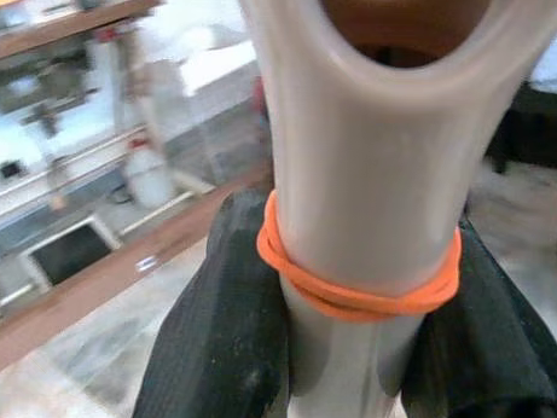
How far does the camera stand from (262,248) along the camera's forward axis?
0.067m

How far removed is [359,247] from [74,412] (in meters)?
1.136

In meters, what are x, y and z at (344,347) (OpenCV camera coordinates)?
(0.009, 0.018, 0.066)

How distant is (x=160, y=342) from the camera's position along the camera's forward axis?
0.063 meters

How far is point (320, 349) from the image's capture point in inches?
2.69

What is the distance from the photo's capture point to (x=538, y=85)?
0.883 m

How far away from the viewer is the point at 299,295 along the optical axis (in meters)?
0.063

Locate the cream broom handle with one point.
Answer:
(363,218)

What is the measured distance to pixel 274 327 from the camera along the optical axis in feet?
0.208

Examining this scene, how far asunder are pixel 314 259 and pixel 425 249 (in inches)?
0.52

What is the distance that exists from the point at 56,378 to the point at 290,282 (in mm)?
1216

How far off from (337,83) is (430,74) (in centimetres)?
1.0

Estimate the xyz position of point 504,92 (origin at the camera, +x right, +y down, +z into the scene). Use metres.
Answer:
(0.026, -0.013, 0.055)

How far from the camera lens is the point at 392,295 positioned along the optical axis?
0.060 metres

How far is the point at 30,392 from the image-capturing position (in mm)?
1101
